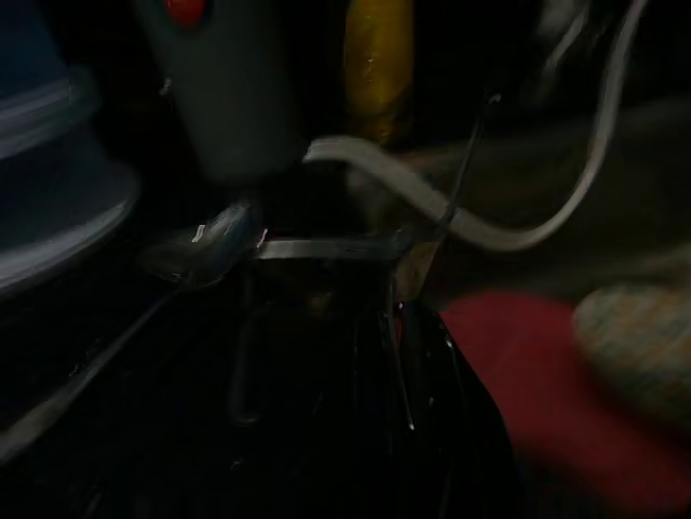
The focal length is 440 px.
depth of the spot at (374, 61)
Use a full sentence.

The spot at (374, 61) is at a depth of 0.435 metres.

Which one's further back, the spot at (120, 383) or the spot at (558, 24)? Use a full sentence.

In this photo, of the spot at (120, 383) and the spot at (558, 24), the more distant one is the spot at (558, 24).

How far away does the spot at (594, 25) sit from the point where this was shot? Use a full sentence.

Seen from the camera, the spot at (594, 25) lies at a depth of 0.429 metres.

